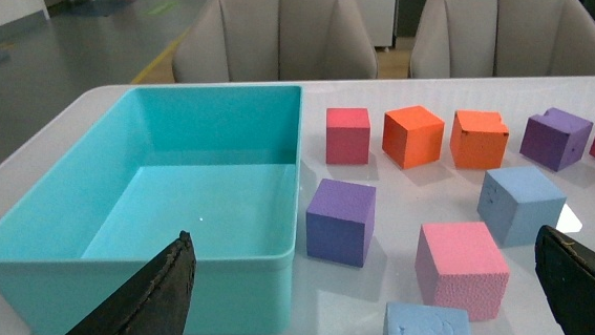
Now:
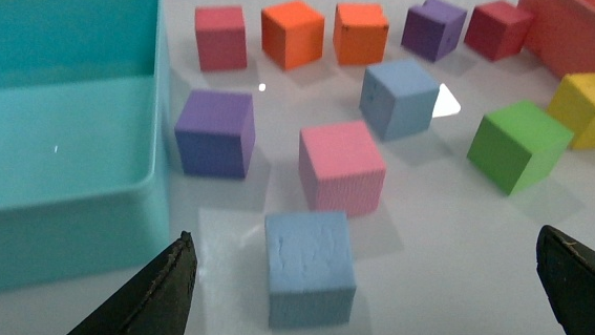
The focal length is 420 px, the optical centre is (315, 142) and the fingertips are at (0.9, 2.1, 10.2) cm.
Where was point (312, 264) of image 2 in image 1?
out of view
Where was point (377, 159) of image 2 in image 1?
[499, 262]
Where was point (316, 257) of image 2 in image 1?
out of view
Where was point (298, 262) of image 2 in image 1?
out of view
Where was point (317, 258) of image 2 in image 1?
out of view
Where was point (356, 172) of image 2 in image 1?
[477, 273]
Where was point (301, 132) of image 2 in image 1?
[422, 227]
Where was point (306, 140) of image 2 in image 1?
[427, 235]
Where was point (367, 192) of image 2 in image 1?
[488, 296]
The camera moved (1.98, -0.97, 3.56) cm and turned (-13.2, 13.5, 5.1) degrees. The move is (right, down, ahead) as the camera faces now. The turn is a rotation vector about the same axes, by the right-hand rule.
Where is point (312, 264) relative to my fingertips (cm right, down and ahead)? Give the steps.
Same point in image 1: out of view, so can't triangulate
Estimated depth ≈ 27.4 cm
Right of the camera = (x − centre x) × depth ÷ focal length = (312 − 315) × 27.4 ÷ 420 = -0.2 cm
Down from the camera = (y − centre y) × depth ÷ focal length = (264 − 142) × 27.4 ÷ 420 = 8.0 cm
From the fingertips = (right, down, depth) − fingertips = (-0.2, 8.0, 27.4) − (0.9, 2.1, 10.2) = (-1.1, 5.9, 17.2) cm
Would the fingertips close on that exact spot? no
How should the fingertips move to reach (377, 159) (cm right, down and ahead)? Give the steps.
Same point in image 1: (499, 262)
Lens distortion: small, but there's too little parallax to triangulate reliably
Estimated depth ≈ 34.4 cm
Right of the camera = (x − centre x) × depth ÷ focal length = (377 − 315) × 34.4 ÷ 420 = 5.1 cm
Down from the camera = (y − centre y) × depth ÷ focal length = (159 − 142) × 34.4 ÷ 420 = 1.4 cm
From the fingertips = (right, down, depth) − fingertips = (5.1, 1.4, 34.4) − (0.9, 2.1, 10.2) = (4.2, -0.7, 24.2) cm
Would the fingertips close on that exact spot? no
